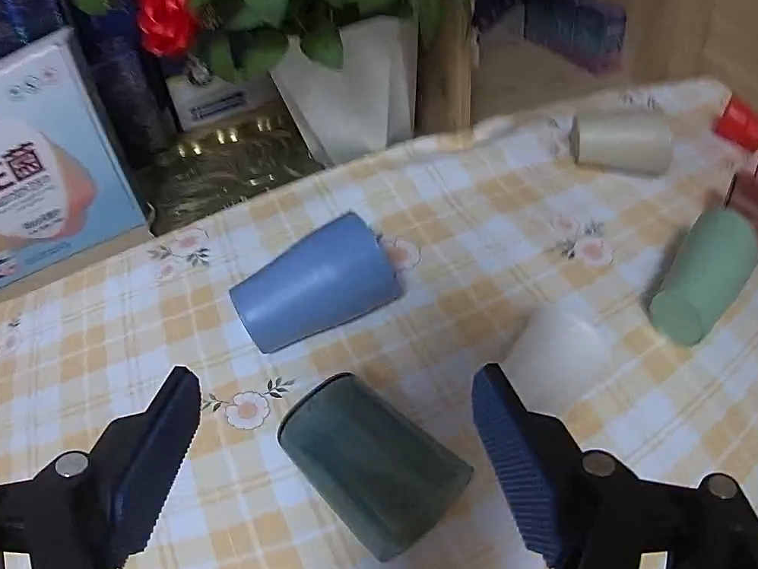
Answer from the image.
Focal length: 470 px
Q1. Is the list [the white vase, the boxed product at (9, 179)] already sorted by image x from smallest to largest, with x growing rightward?
Options: no | yes
A1. no

Q2. If you convert top-origin pixel y to y-up coordinates using y' = height - y, which has the larger y', the boxed product or the blue cup at (334, 275)?
Options: the blue cup | the boxed product
A2. the boxed product

Q3. Imagine a barrier running down the right edge of the frame. Which would be nearer to it sideways, the boxed product or the white vase?
Options: the white vase | the boxed product
A3. the white vase

Q4. With only the camera's flash lighting them and equally reflective surfaces, which should I tell someone will look brighter, the green cup at (385, 475) or the boxed product?
Options: the boxed product | the green cup
A4. the green cup

Q5. If y increases upward from the bottom of the image, is the y of the boxed product minus the y of the green cup at (385, 475) positive or negative?
Options: negative | positive
A5. positive

